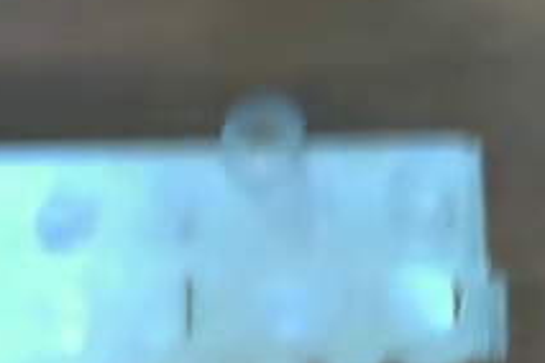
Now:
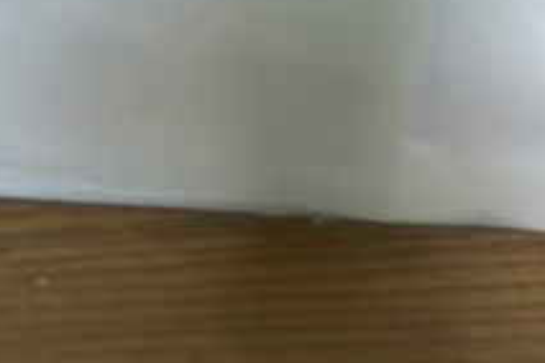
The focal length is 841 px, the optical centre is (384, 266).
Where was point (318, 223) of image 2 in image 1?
out of view
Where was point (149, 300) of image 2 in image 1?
out of view
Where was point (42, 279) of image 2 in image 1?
out of view
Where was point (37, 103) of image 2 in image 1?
out of view
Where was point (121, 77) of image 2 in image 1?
out of view
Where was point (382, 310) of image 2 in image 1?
out of view
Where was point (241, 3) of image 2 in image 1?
out of view
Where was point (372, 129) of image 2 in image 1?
out of view
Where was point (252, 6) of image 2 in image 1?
out of view
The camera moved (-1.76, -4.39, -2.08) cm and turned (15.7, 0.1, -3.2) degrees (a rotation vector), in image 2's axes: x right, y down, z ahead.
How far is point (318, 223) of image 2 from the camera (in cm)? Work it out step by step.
Same point in image 1: out of view, so can't triangulate
Depth ≈ 37.1 cm
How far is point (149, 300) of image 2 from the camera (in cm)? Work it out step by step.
Same point in image 1: out of view, so can't triangulate
Depth ≈ 34.9 cm
